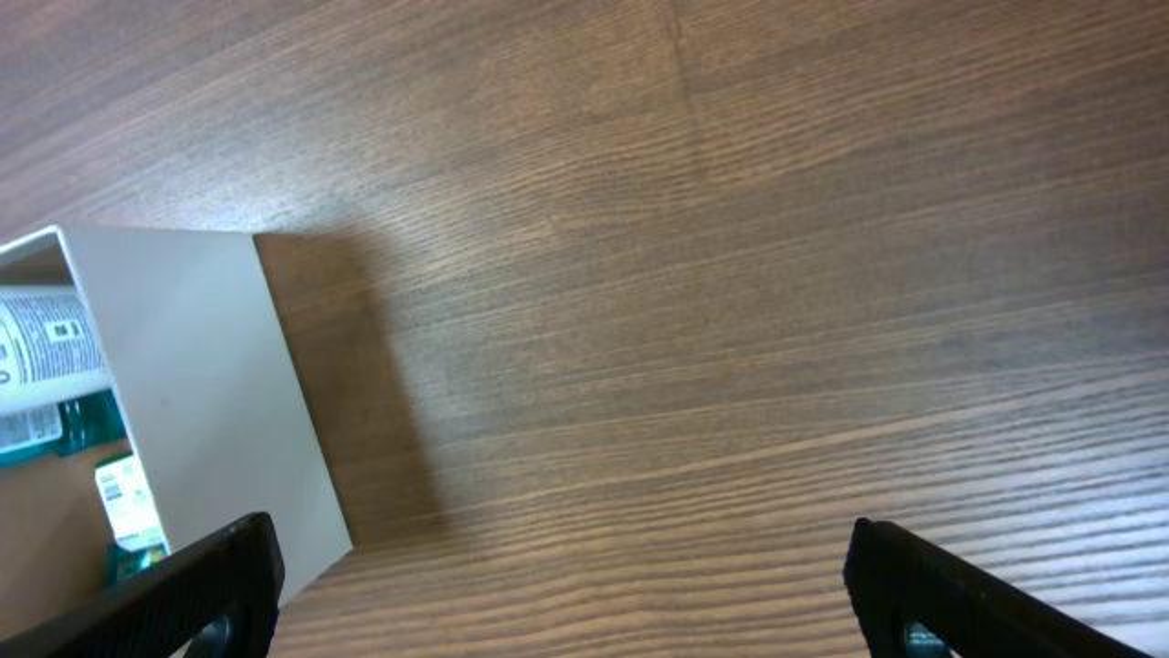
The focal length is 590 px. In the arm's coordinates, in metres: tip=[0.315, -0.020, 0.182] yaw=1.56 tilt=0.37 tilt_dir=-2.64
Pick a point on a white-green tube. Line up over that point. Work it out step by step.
White-green tube: at (50, 353)
Spot straight below the gripper: (657, 359)
Error right in the image ≈ -0.249 m
Error up in the image ≈ 0.005 m
Image right, in the arm's axes = (cos(yaw), sin(yaw)) = (cos(1.56), sin(1.56)) = (0.011, 1.000)
Image up, in the arm's axes = (-sin(yaw), cos(yaw)) = (-1.000, 0.011)
Move = error right × image right + error up × image up = -0.249 × (0.011, 1.000) + 0.005 × (-1.000, 0.011) = (-0.008, -0.249) m
Target = tip + move = (0.315, -0.020) + (-0.008, -0.249) = (0.307, -0.269) m
Distance to move = √((-0.008)² + (-0.249)²) = 0.249 m
Lined up before moving (within 0.02 m)? 0.249 ≥ 0.02, so no
